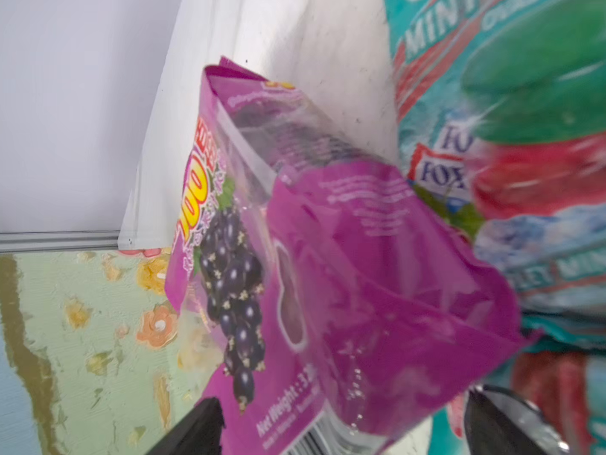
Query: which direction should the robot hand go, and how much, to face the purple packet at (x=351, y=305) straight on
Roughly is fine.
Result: Right by 0 centimeters; up by 4 centimeters
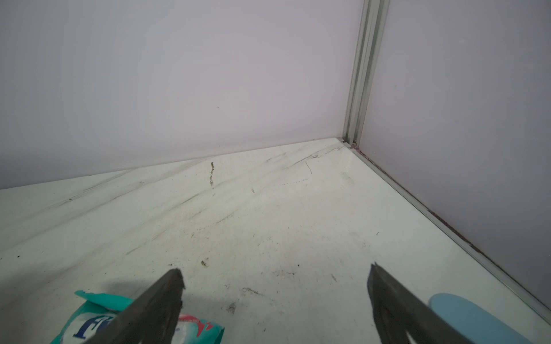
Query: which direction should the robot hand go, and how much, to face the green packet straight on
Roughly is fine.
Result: Left by 15 centimeters; down by 8 centimeters
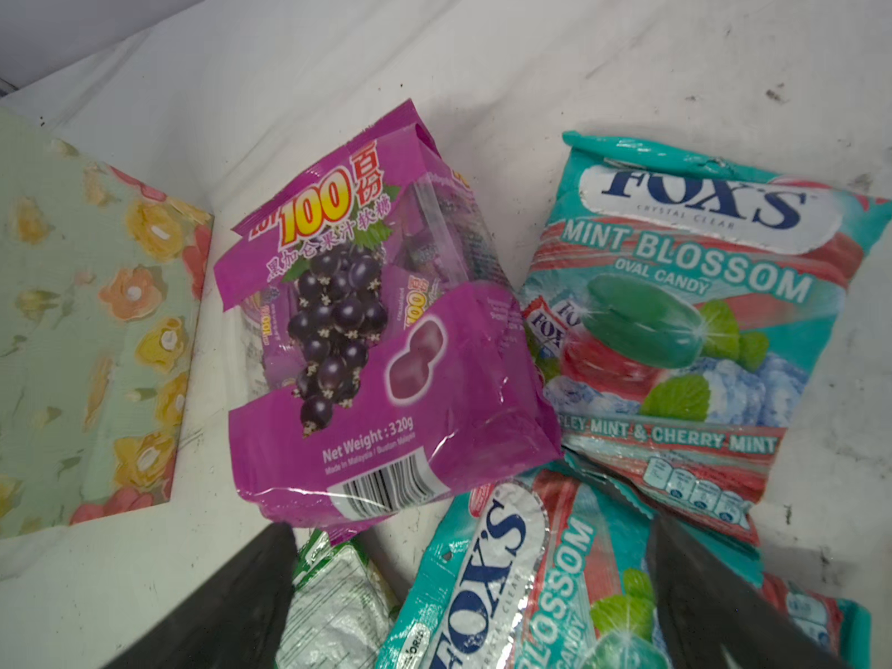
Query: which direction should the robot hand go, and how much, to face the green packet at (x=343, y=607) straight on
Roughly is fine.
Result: Left by 6 centimeters; down by 12 centimeters
